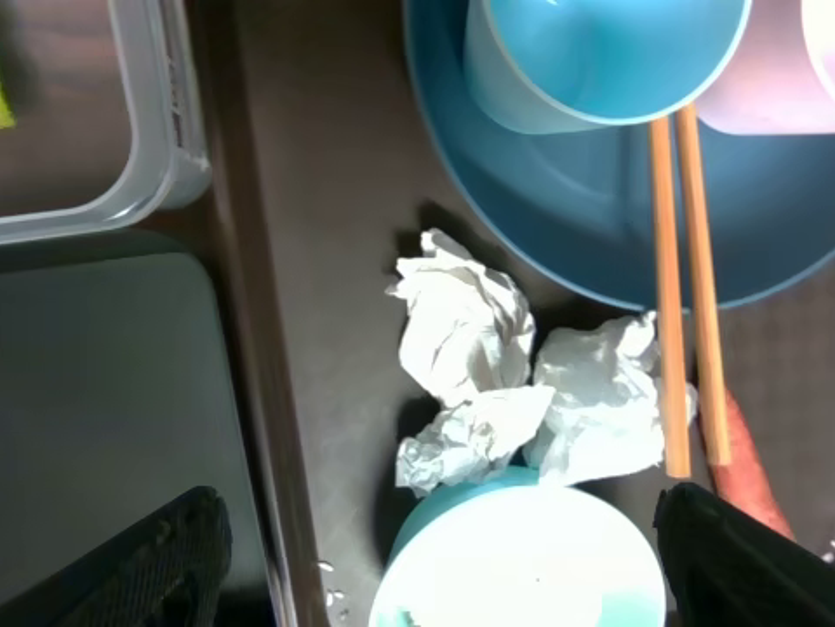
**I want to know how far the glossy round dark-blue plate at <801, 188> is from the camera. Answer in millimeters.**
Roughly 229 mm.

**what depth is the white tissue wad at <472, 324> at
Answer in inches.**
Its depth is about 8.7 in.

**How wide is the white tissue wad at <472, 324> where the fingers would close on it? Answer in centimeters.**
Around 4.8 cm, I'd say.

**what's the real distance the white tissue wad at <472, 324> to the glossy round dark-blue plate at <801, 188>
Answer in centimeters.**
The distance is about 14.7 cm.

